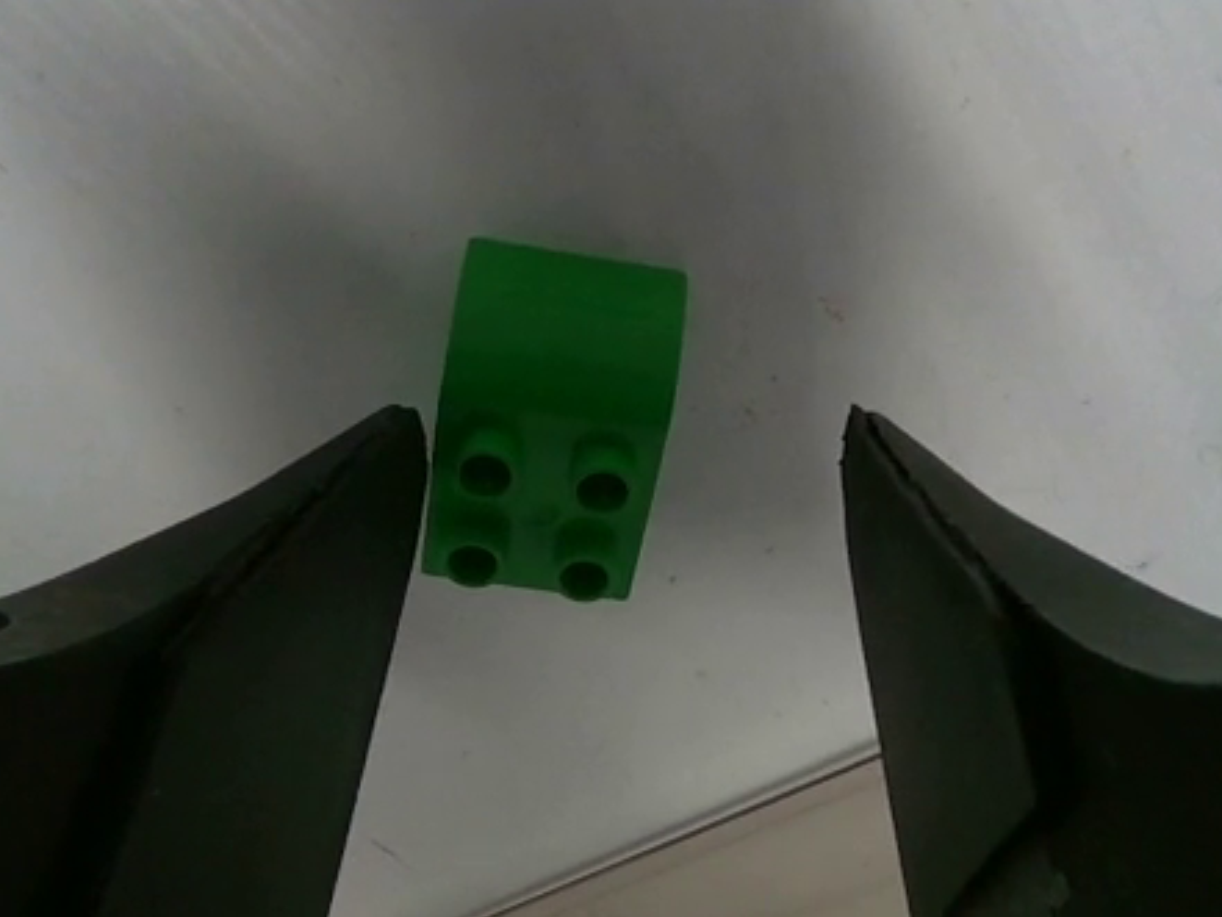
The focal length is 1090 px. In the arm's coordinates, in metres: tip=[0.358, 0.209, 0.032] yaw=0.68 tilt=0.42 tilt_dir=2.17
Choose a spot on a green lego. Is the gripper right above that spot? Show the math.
Green lego: at (561, 364)
Where the gripper would land: (631, 433)
Gap right in the picture: about -0.010 m
Gap up in the picture: about 0.010 m
Picture right, in the arm's axes = (cos(yaw), sin(yaw)) = (cos(0.68), sin(0.68)) = (0.778, 0.629)
Picture up, in the arm's axes = (-sin(yaw), cos(yaw)) = (-0.629, 0.778)
Move = gap right * picture right + gap up * picture up = -0.010 * (0.778, 0.629) + 0.010 * (-0.629, 0.778) = (-0.014, 0.001) m
New position = tip + move = (0.358, 0.209) + (-0.014, 0.001) = (0.344, 0.210) m
Distance to move = sqrt((-0.014)^2 + 0.001^2) = 0.014 m
Lined up (within 0.02 m)? 0.014 < 0.02, so yes
